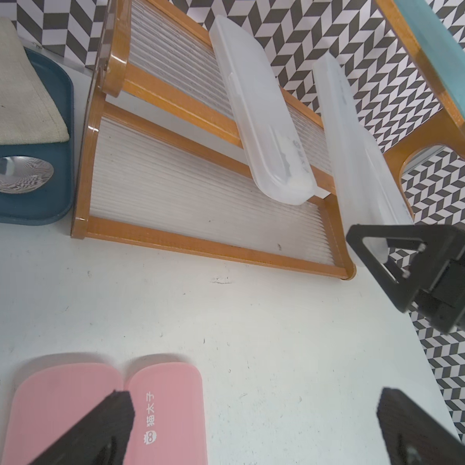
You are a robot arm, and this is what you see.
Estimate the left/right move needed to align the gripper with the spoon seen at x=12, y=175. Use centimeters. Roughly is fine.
21 centimeters to the left.

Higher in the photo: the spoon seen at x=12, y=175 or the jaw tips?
The spoon seen at x=12, y=175.

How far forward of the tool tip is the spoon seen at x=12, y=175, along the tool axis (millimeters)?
184 millimeters.

